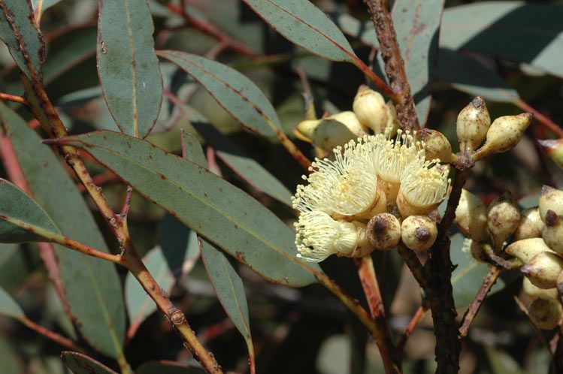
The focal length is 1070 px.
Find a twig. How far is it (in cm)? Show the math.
Position in the image: (479, 299)
Endpoints: (459, 336), (497, 266)
Size in pixels = sqrt((497 - 459)**2 + (336 - 266)**2) = 80 px
True size ~ 2.2 cm
Distance = focal length * true size / size in pixels = 1070 * 2.2 / 80 = 29.4 cm
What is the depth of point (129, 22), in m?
0.334
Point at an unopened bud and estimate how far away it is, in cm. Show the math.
Position in the image: (337, 131)
Endpoints: (311, 139), (359, 122)
Size in pixels = sqrt((359 - 311)**2 + (139 - 122)**2) = 51 px
True size ~ 1.6 cm
Distance = focal length * true size / size in pixels = 1070 * 1.6 / 51 = 33.6 cm
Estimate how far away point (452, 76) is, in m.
0.428
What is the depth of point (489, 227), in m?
0.303
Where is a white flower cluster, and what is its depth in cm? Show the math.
Position in the image: (364, 192)
Endpoints: (296, 230), (437, 159)
Size in pixels = sqrt((437 - 296)**2 + (230 - 159)**2) = 158 px
True size ~ 4.6 cm
Distance = focal length * true size / size in pixels = 1070 * 4.6 / 158 = 31.2 cm
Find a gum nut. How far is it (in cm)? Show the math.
Position in the image: (502, 218)
Endpoints: (496, 248), (508, 192)
Size in pixels = sqrt((508 - 496)**2 + (248 - 192)**2) = 57 px
True size ~ 1.6 cm
Distance = focal length * true size / size in pixels = 1070 * 1.6 / 57 = 30.0 cm
